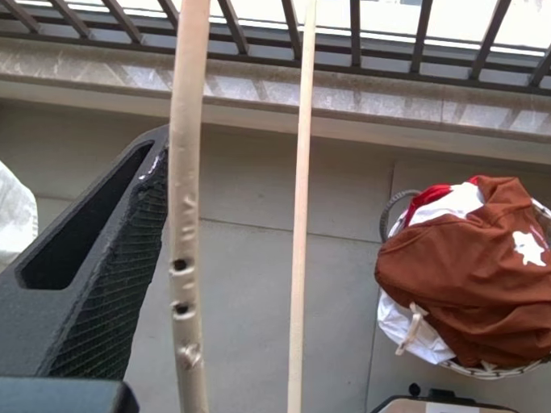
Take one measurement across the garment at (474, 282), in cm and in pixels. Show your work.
True span ≈ 27.1 cm
Opposite edges: (433, 326), (536, 218)
Span in the image = sqrt((536 - 433)^2 + (326 - 218)^2) = 149 px
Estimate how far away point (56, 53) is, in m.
1.263
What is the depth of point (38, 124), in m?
1.501
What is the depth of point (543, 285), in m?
0.884
